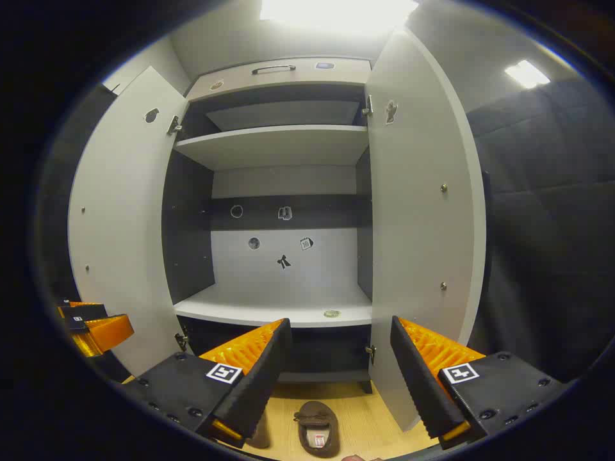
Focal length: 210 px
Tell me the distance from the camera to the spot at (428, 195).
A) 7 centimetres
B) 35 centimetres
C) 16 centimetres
C) 16 centimetres

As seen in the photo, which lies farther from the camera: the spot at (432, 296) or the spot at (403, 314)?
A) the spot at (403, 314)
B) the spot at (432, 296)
A) the spot at (403, 314)

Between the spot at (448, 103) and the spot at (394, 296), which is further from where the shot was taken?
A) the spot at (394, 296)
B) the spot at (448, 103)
A) the spot at (394, 296)

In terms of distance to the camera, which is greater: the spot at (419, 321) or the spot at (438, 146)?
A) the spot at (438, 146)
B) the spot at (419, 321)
B) the spot at (419, 321)

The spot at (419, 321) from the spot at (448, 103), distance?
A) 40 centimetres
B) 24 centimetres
B) 24 centimetres

